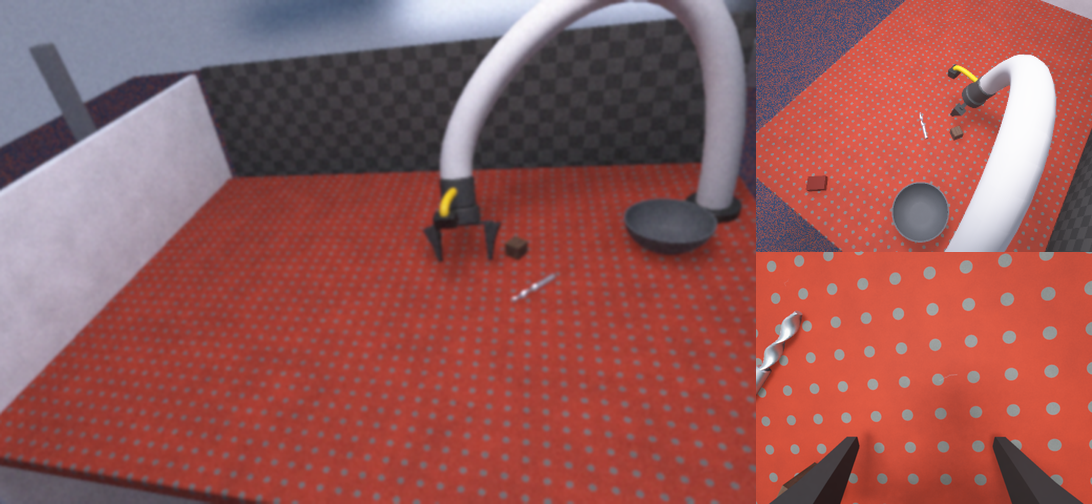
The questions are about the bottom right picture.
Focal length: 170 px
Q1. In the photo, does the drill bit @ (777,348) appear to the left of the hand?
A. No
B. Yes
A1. B. Yes

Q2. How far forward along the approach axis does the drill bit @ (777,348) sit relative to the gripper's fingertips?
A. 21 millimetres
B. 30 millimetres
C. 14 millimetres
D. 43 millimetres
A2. D. 43 millimetres

